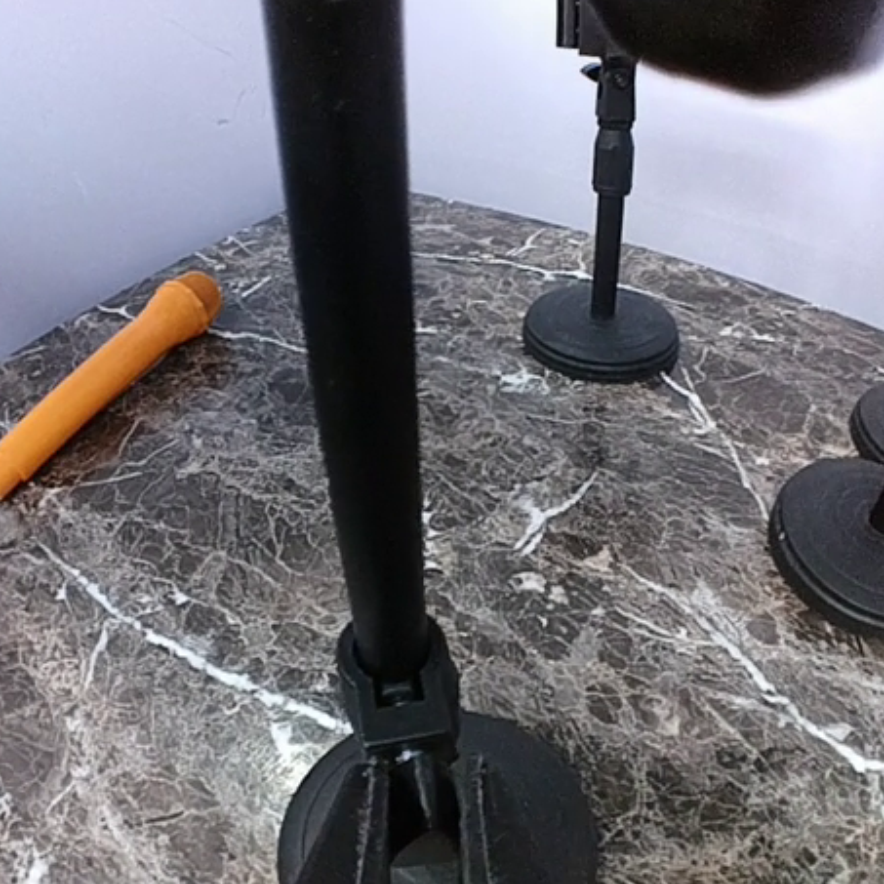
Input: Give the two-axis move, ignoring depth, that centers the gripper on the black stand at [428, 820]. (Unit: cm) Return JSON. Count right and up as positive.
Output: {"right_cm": 0.1, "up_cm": -0.8}
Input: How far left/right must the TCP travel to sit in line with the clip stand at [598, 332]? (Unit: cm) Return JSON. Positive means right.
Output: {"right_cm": 11.5}
